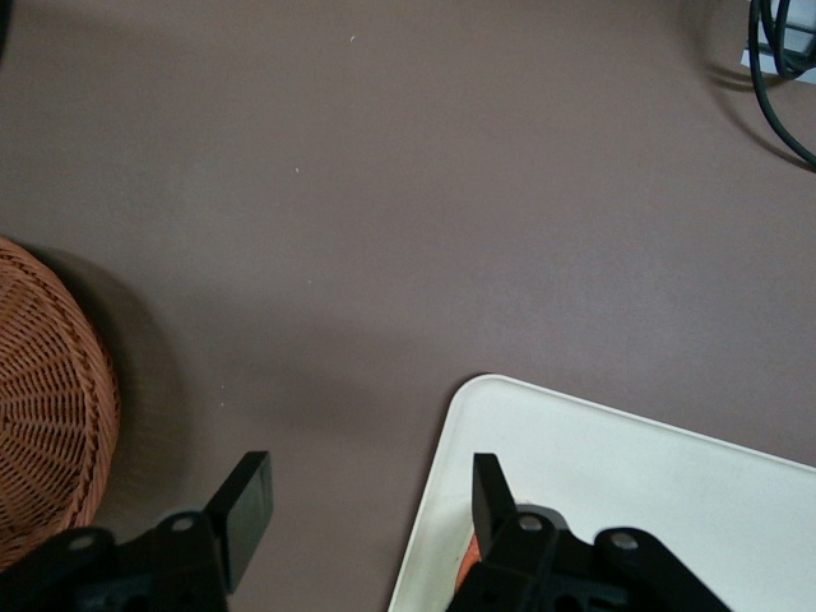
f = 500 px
the basket at x=45, y=408 distance (gripper tips):
35.5cm
